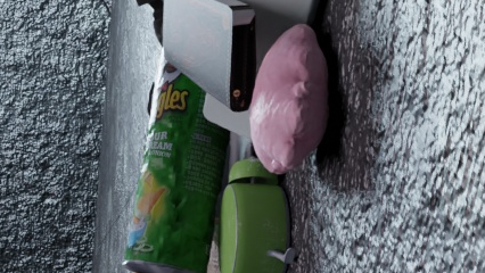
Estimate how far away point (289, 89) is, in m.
0.66
